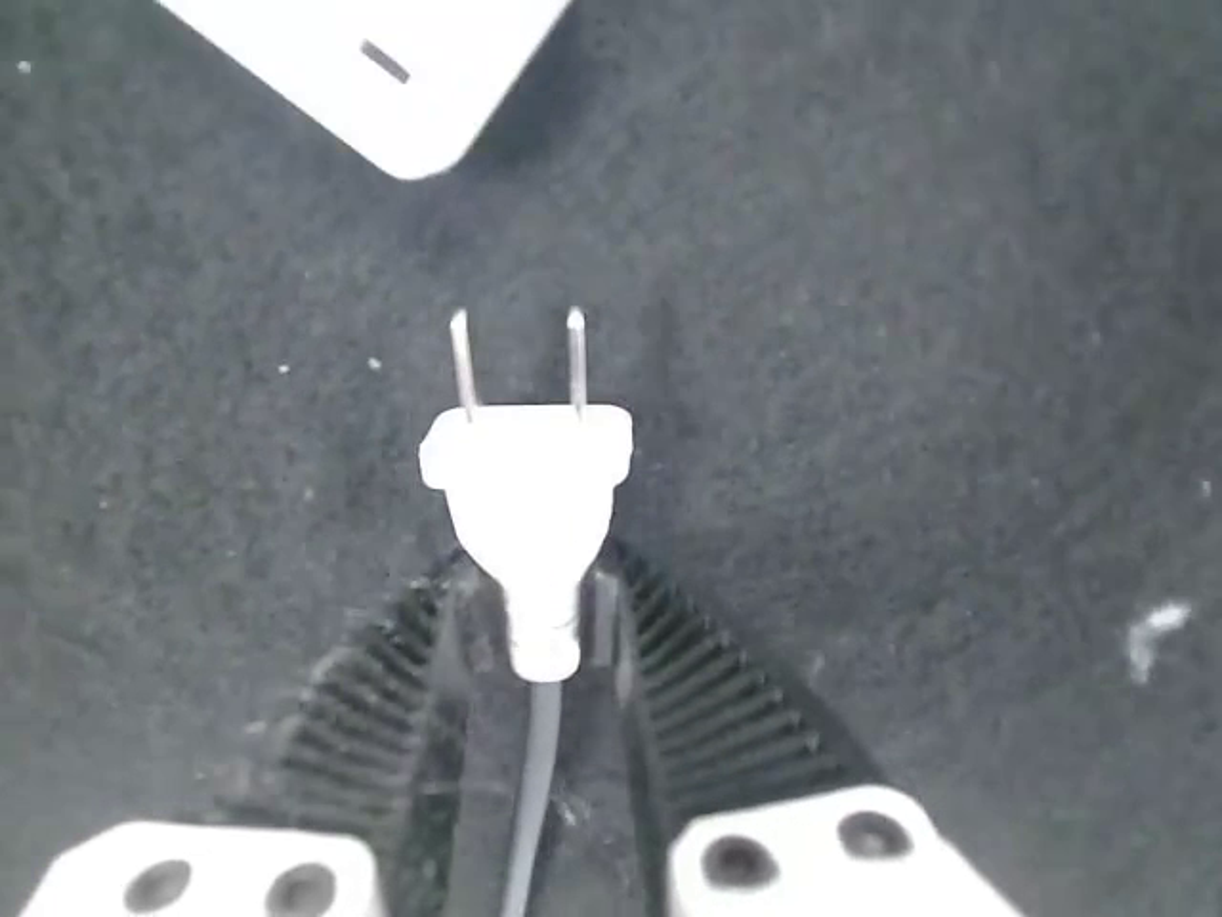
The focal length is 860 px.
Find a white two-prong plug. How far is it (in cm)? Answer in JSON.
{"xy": [527, 476], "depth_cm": 11.1}
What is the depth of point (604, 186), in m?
0.11
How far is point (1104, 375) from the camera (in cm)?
12.3
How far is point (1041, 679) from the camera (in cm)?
14.1
